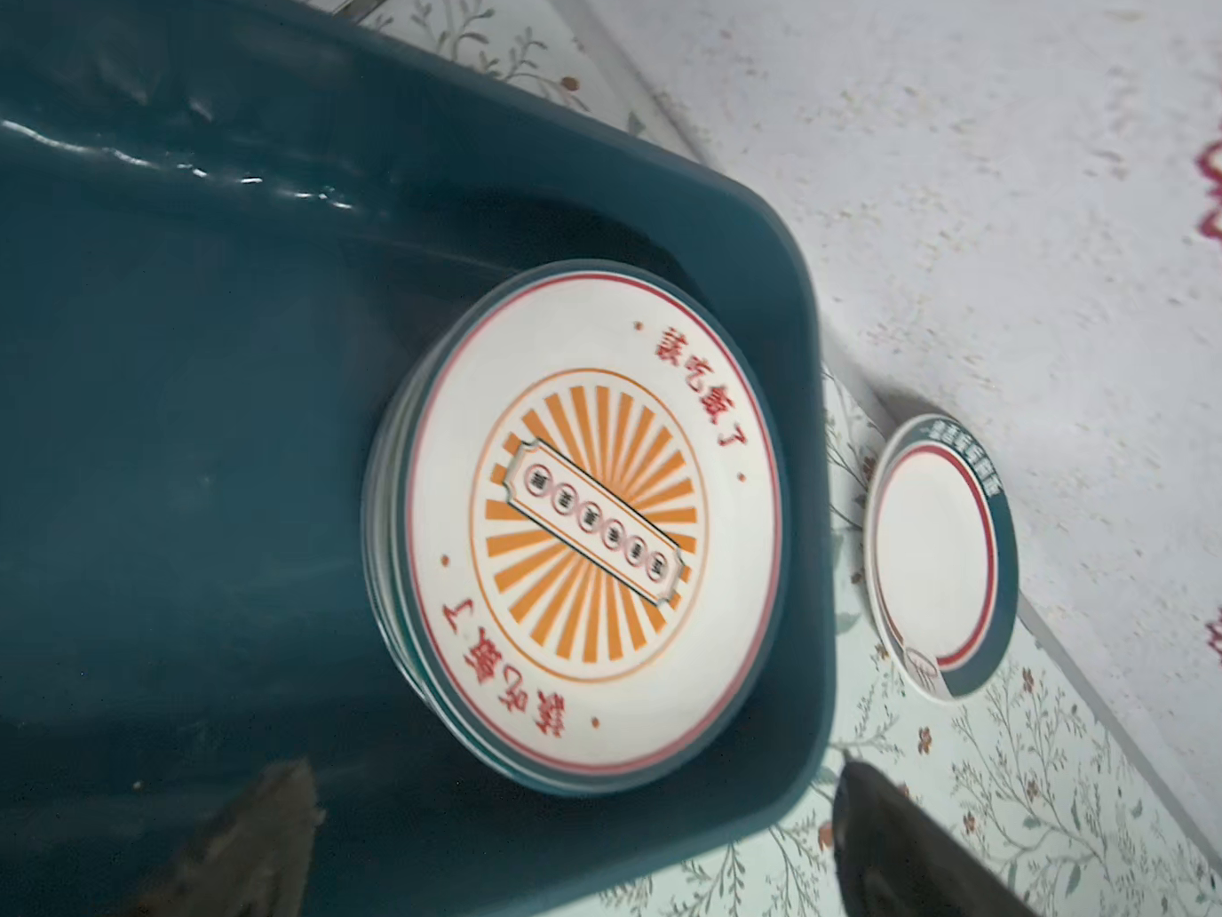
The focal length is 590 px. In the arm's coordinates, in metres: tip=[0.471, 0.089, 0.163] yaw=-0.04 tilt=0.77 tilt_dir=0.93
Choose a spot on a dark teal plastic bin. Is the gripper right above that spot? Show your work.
Dark teal plastic bin: pixel (144, 209)
Going straight down, the gripper lands at: (370, 653)
Gap right in the image: about -0.082 m
Gap up in the image: about 0.147 m
Image right, in the arm's axes = (cos(yaw), sin(yaw)) = (cos(-0.04), sin(-0.04)) = (0.999, -0.040)
Image up, in the arm's axes = (-sin(yaw), cos(yaw)) = (0.040, 0.999)
Move = gap right * image right + gap up * image up = -0.082 * (0.999, -0.040) + 0.147 * (0.040, 0.999) = (-0.076, 0.150) m
Target = tip + move = (0.471, 0.089) + (-0.076, 0.150) = (0.395, 0.239) m
Distance to move = sqrt((-0.076)^2 + 0.150^2) = 0.168 m
Lined up (within 0.02 m)? 0.168 >= 0.02, so no
